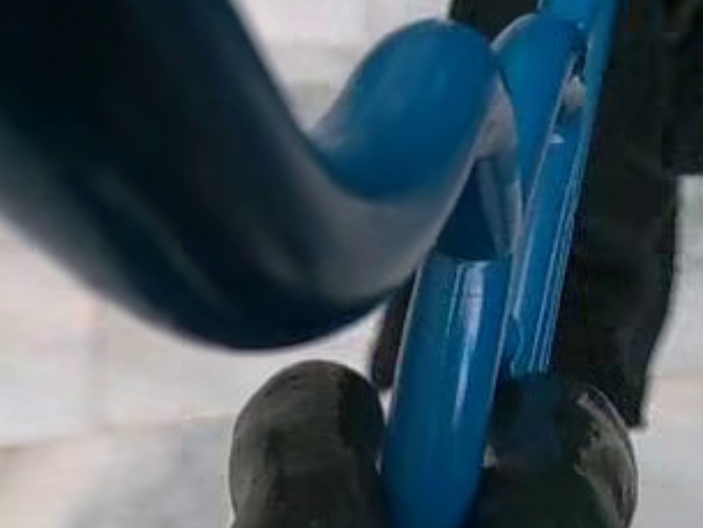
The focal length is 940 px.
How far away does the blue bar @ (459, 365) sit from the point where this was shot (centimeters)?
7.9 centimeters.
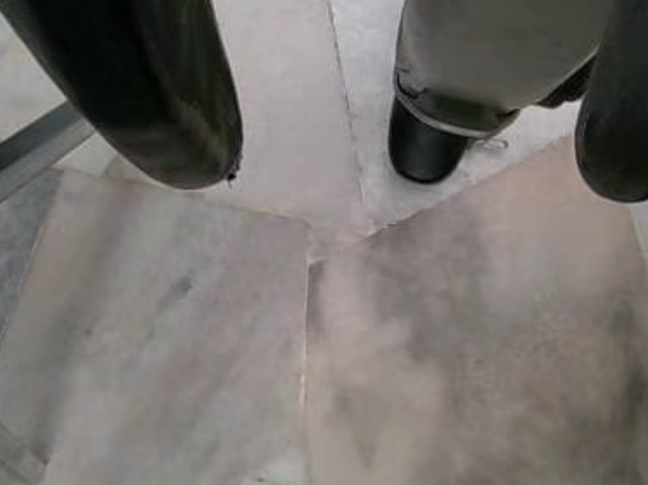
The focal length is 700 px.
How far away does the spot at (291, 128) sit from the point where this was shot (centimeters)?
60.3 centimeters.
